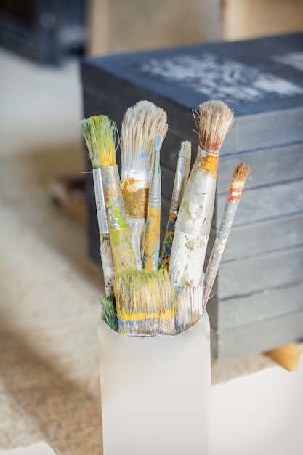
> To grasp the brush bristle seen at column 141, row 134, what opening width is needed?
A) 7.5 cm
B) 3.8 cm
B
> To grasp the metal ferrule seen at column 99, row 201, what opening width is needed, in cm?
0.8 cm.
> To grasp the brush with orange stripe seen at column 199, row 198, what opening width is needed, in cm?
2.6 cm.
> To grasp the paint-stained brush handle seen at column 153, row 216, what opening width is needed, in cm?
1.2 cm.
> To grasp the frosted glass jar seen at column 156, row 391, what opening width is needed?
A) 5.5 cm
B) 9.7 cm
B
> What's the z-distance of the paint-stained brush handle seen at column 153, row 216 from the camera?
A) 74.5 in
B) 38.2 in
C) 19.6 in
B
